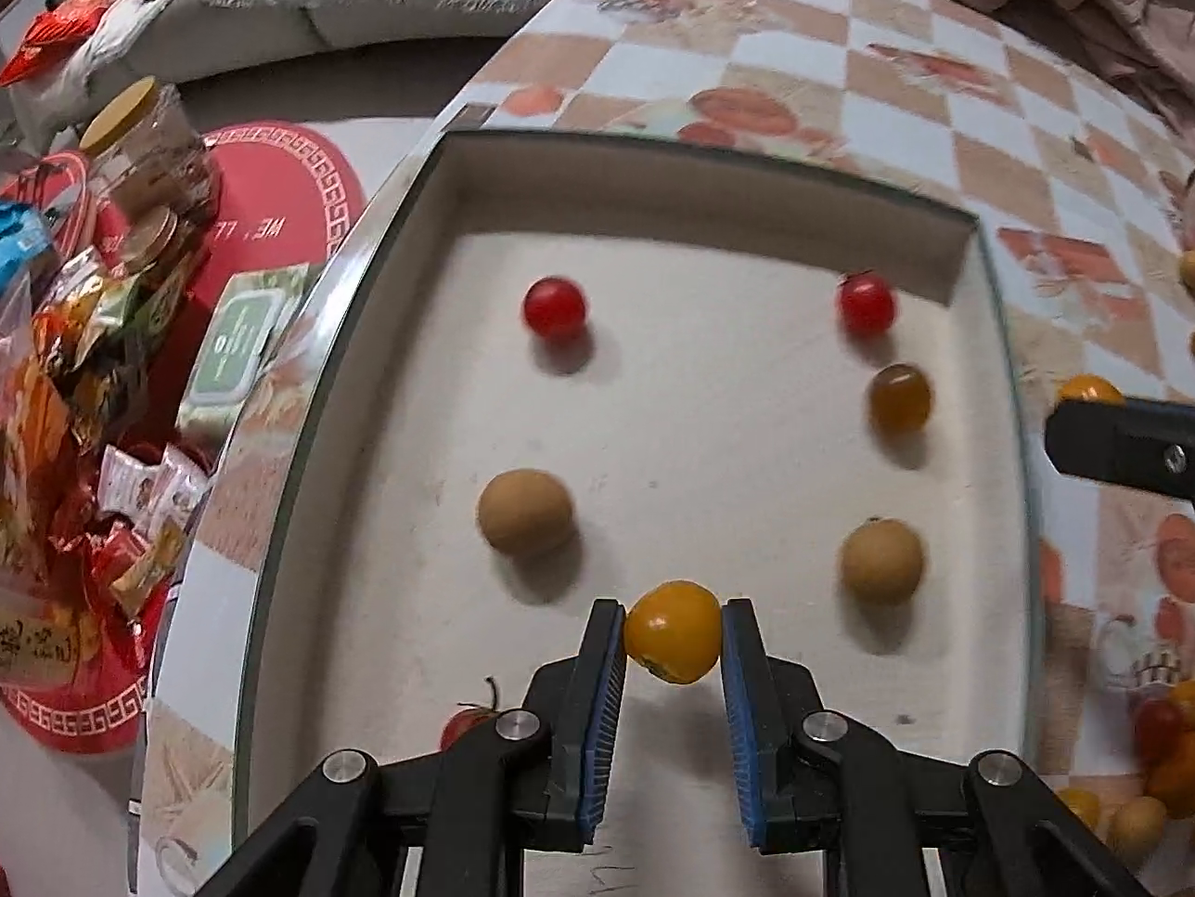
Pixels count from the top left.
**Who is nearer to the camera, the dark tomato at (552, 305) or the yellow tomato at (670, 632)? Use a full sentence.**
Of the dark tomato at (552, 305) and the yellow tomato at (670, 632), the camera is closer to the yellow tomato.

**What depth would a depth sensor at the camera report for the shallow white tray? Use a full sentence.**
The camera is separated from the shallow white tray by 6.9 inches.

**How wide should I open the fingers to get around the dark tomato at (552, 305)? Use a full sentence.**
To grasp the dark tomato at (552, 305), the gripper must open about 0.8 inches.

